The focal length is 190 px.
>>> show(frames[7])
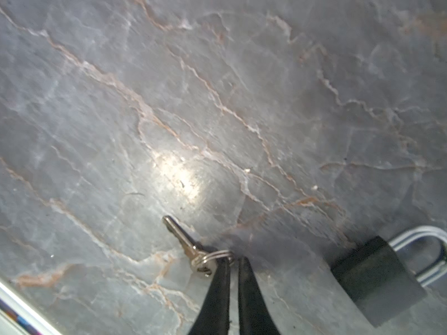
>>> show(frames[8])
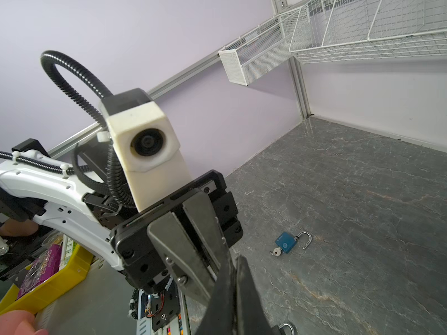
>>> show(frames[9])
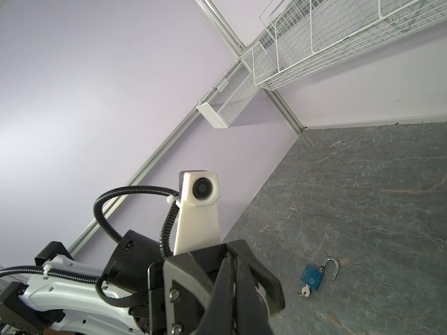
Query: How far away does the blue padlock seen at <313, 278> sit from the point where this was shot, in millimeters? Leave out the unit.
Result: 389
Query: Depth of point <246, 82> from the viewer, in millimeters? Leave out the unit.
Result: 592
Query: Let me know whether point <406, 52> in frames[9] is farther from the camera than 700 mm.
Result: Nope.
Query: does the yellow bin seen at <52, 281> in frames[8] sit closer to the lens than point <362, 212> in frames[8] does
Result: Nope.
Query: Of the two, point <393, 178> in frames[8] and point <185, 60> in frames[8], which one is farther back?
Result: point <185, 60> in frames[8]
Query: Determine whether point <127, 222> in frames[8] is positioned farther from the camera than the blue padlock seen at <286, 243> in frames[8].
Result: Nope.
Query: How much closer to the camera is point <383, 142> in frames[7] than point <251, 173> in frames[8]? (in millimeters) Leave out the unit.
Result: 629
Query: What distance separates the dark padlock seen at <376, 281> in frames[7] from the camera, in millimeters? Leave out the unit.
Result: 83
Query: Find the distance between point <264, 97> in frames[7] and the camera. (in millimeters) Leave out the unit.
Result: 85
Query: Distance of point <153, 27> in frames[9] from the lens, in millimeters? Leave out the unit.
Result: 645
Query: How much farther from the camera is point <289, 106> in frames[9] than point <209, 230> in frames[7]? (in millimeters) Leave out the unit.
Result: 700
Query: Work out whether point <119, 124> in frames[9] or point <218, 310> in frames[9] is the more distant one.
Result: point <119, 124> in frames[9]
